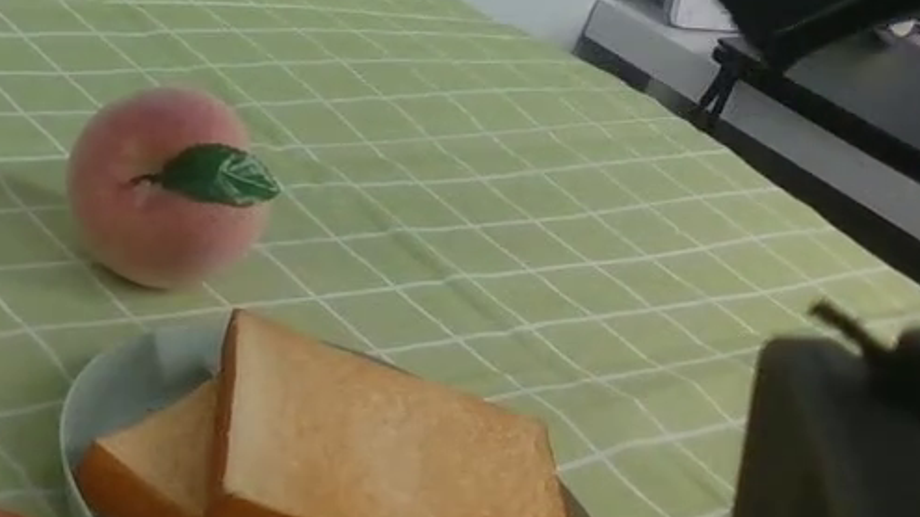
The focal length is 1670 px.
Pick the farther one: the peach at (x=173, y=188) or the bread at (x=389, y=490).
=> the peach
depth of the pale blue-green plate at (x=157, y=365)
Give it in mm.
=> ~578 millimeters
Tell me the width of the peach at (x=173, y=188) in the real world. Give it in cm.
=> ~7 centimeters
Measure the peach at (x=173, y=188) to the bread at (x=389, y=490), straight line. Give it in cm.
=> ~15 centimeters
